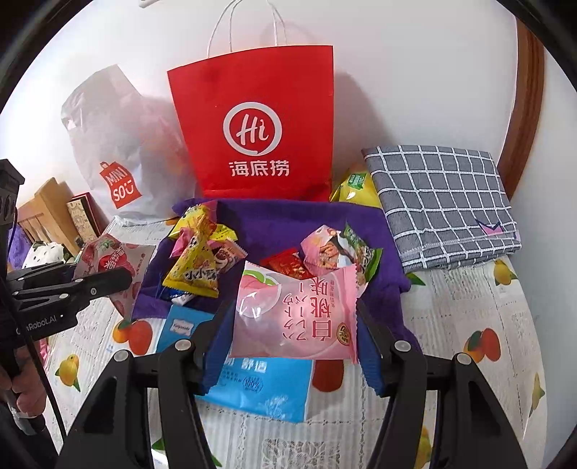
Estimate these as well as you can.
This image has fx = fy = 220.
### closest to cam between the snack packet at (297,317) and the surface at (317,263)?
snack packet at (297,317)

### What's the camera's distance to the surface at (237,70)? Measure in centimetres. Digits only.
20.9

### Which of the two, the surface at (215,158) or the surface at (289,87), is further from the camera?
surface at (215,158)

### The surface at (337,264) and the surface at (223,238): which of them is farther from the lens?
surface at (223,238)

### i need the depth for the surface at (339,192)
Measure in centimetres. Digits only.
35.9

